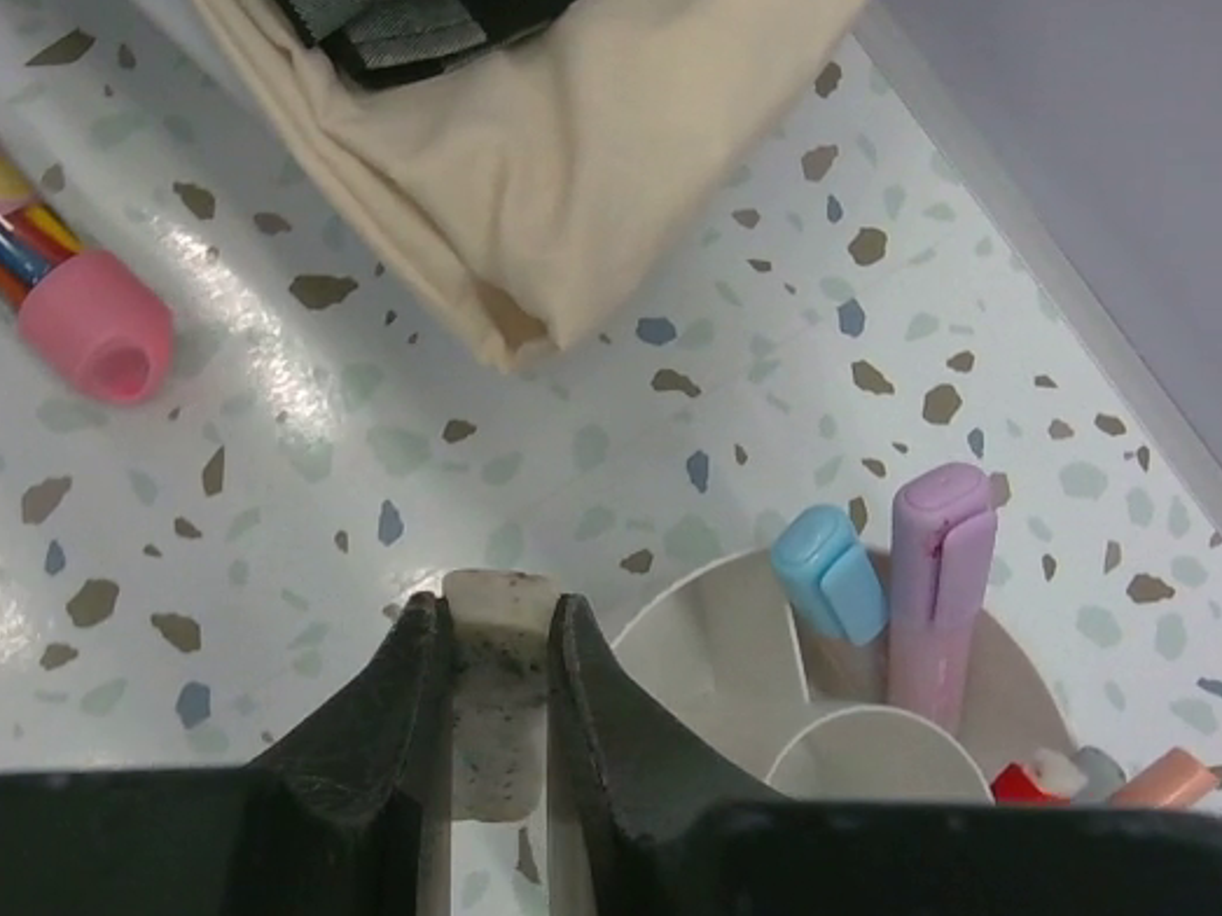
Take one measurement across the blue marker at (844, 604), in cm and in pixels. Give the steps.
True size ≈ 2.2 cm
Opposite edges: (801, 622), (882, 590)
Size in the image = √((882 - 801)² + (622 - 590)²) = 87 px
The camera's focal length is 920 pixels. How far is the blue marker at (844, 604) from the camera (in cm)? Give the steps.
Distance = focal length · true size / size in the image = 920 · 2.2 / 87 = 23.3 cm
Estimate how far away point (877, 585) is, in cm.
23.8
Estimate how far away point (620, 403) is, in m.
0.351
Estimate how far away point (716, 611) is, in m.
0.264
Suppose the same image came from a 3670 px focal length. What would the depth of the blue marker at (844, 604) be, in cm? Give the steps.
Distance = focal length · true size / size in the image = 3670 · 2.2 / 87 = 92.8 cm
